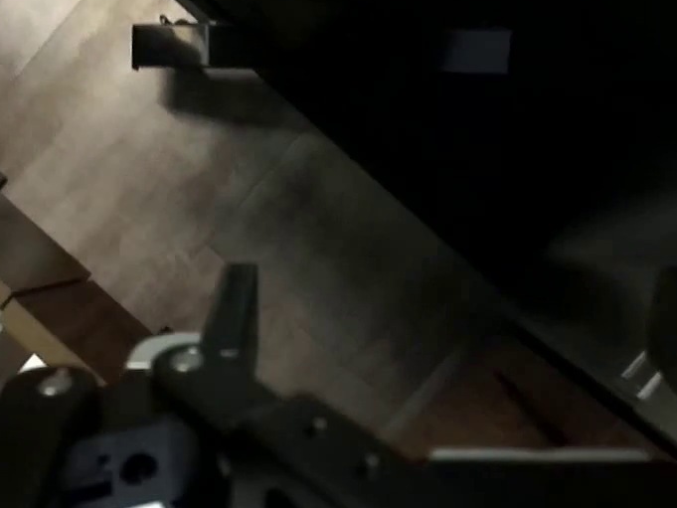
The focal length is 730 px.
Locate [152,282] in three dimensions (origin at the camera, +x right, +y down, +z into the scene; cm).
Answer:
(-38.8, 5.9, 151.1)

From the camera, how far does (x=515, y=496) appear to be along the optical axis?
0.09 meters

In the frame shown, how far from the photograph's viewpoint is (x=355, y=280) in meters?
1.50

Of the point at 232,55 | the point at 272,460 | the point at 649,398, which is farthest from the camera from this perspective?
the point at 232,55

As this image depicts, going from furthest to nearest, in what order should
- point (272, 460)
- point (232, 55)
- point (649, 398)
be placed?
point (232, 55)
point (649, 398)
point (272, 460)

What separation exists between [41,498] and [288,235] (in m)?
1.42

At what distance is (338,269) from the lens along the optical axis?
150.5cm

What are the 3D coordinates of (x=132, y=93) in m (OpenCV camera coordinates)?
(-0.429, -0.334, 1.491)

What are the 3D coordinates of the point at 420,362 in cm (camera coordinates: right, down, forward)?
(16.5, 22.0, 150.9)

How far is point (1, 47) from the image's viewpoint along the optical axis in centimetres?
149.1

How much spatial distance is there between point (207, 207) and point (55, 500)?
1440mm

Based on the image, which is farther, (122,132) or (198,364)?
(122,132)

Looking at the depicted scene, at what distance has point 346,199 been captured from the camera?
149.7 centimetres

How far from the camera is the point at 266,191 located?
1.50 m

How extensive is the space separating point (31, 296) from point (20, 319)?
0.99 inches

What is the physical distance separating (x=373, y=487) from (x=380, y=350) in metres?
1.44

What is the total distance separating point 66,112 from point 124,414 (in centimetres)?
151.9

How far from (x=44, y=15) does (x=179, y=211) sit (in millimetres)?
499

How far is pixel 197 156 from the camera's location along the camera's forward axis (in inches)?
58.93

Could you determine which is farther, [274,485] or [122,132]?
[122,132]

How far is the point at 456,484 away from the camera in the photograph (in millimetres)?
90

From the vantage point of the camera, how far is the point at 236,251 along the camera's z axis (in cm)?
150.7

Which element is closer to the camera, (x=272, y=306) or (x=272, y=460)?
(x=272, y=460)
